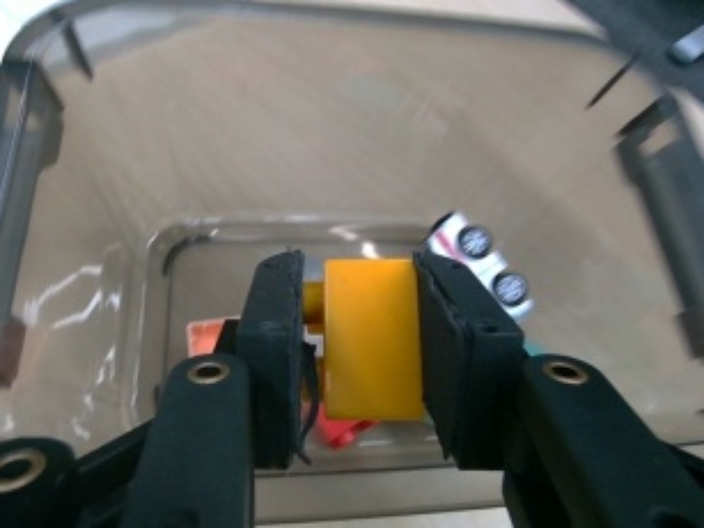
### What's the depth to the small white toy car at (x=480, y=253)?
9.7in

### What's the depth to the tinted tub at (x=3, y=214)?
5.2in

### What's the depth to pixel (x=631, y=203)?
8.2in

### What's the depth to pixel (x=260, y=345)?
2.9in

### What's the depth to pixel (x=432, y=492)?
4.7in

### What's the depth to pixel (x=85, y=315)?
9.4in

